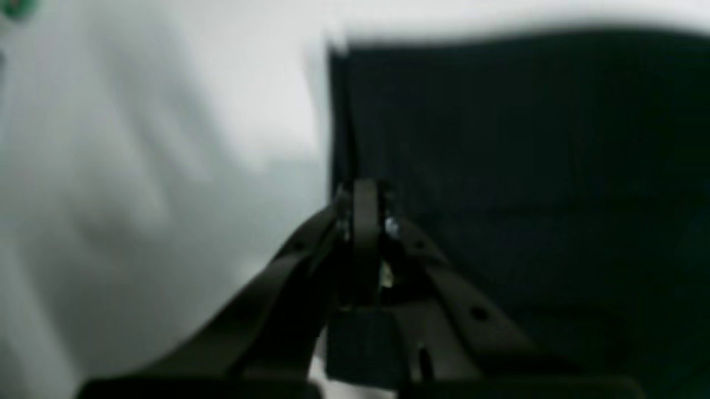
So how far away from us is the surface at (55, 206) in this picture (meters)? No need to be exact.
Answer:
It's roughly 0.23 meters from the lens.
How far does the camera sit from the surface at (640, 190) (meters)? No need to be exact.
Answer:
It's 0.13 meters away.
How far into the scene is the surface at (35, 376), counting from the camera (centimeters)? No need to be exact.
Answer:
I'd estimate 23 centimeters.
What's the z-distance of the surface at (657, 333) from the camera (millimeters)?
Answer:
It's roughly 127 millimeters from the lens.
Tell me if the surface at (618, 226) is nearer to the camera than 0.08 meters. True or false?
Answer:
false
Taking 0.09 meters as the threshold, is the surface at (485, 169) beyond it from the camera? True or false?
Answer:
true
